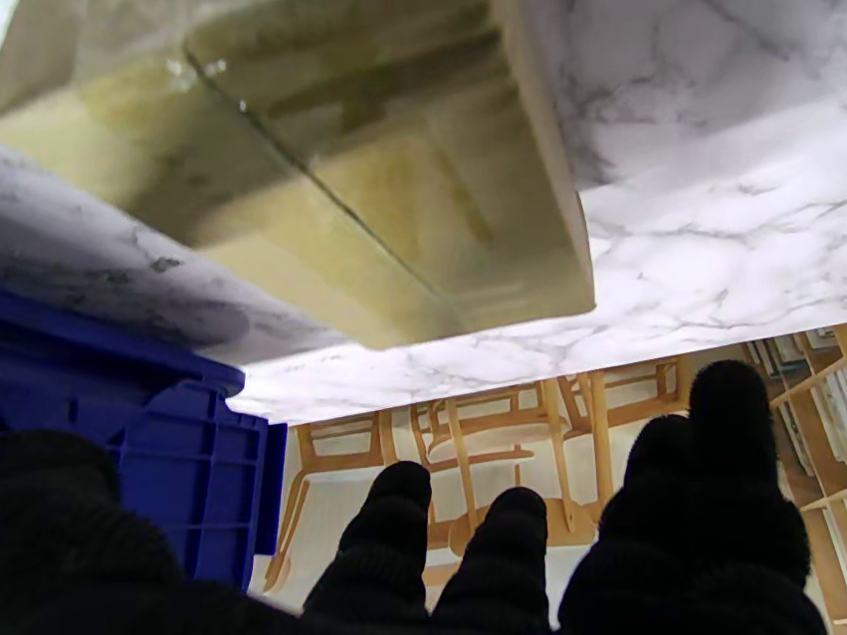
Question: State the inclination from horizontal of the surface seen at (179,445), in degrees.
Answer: 89°

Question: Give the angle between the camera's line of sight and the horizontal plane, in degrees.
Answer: 22°

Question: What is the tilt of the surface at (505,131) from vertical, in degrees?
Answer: 90°

